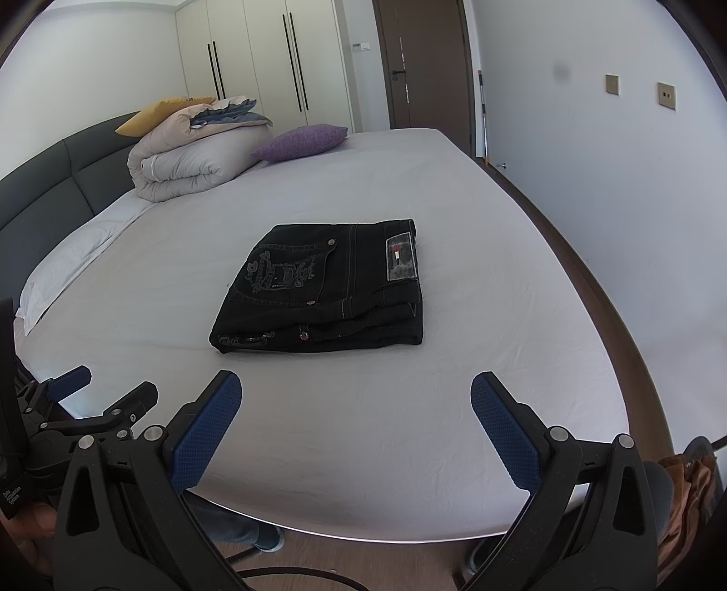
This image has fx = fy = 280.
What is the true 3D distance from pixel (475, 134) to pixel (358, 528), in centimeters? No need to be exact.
324
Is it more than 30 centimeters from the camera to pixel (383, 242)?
yes
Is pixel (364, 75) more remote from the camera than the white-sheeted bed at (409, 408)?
yes
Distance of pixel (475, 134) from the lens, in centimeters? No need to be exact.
247
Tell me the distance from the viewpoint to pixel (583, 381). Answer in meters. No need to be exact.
0.19
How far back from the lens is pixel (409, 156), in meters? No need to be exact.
0.84
